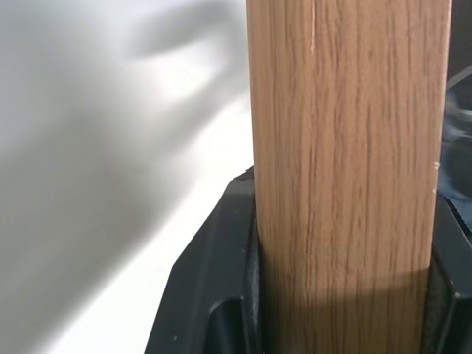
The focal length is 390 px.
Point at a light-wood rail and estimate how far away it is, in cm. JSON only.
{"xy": [348, 135], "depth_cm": 5.7}
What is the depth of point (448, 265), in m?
0.060
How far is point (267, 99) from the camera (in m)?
0.060
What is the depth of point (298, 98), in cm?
5.6
